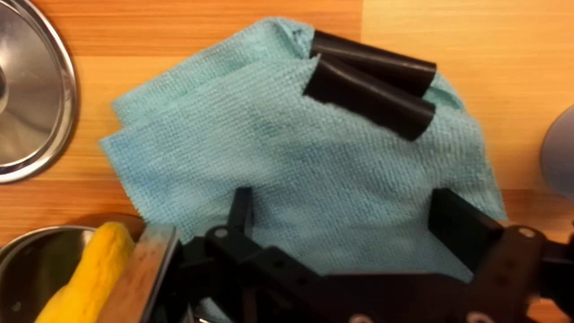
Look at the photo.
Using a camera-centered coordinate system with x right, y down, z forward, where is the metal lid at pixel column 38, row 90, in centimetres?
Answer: (-12.8, -3.7, 17.0)
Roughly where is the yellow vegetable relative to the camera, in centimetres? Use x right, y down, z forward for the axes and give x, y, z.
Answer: (-7.8, 4.8, 13.1)
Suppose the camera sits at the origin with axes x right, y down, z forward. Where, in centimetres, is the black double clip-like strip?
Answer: (3.6, -3.6, 14.2)
